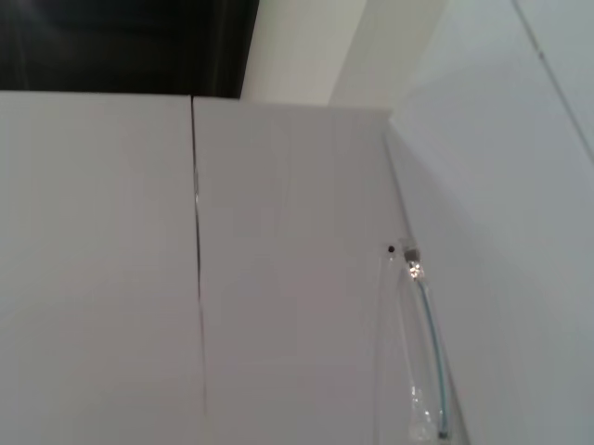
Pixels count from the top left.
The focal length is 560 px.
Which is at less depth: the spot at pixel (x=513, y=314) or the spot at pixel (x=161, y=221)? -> spot at pixel (x=513, y=314)
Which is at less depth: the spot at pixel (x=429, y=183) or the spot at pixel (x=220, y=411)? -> spot at pixel (x=220, y=411)
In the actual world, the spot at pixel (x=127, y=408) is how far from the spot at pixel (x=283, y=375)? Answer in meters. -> 0.189
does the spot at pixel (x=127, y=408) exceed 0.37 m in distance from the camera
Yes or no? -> yes
